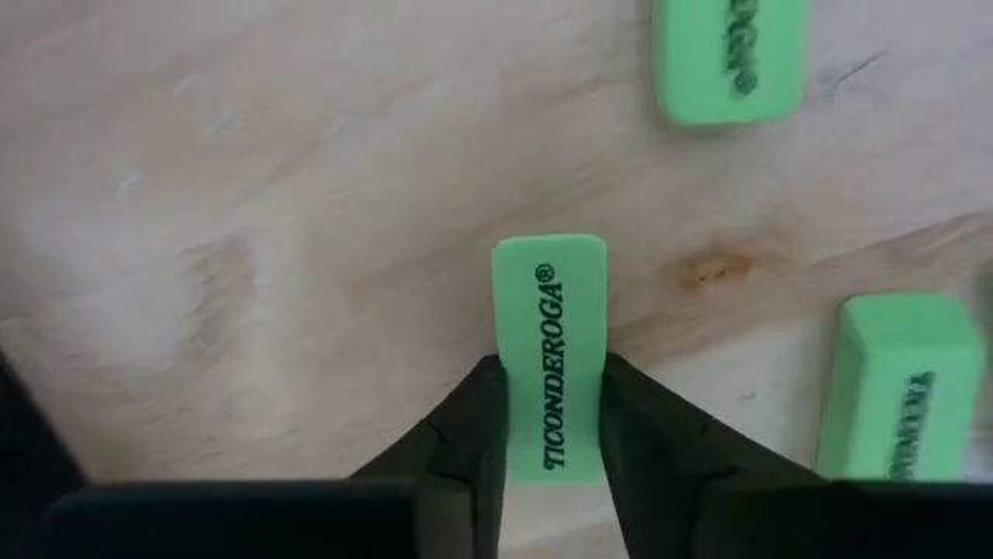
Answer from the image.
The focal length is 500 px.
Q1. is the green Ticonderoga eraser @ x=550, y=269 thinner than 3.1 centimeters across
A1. yes

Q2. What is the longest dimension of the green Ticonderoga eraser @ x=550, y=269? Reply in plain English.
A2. close to 5 centimeters

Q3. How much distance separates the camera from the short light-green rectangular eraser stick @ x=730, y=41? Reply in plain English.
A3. 9 centimeters, roughly.

